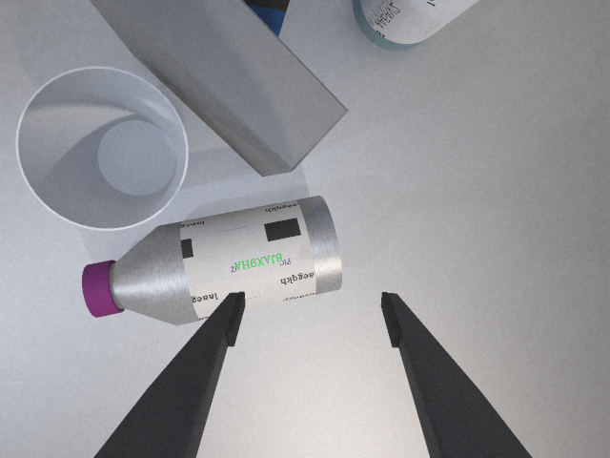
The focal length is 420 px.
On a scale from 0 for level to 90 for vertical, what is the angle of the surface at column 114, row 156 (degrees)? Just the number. 0
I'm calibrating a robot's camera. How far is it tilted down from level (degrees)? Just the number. 79
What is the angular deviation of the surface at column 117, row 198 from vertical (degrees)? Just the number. 12
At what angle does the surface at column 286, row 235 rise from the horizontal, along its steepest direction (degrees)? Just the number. 27
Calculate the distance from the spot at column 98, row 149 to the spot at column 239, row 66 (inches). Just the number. 6
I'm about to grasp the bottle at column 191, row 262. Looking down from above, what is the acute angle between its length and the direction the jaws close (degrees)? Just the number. 10
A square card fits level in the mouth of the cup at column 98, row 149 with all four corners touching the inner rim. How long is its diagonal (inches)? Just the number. 3
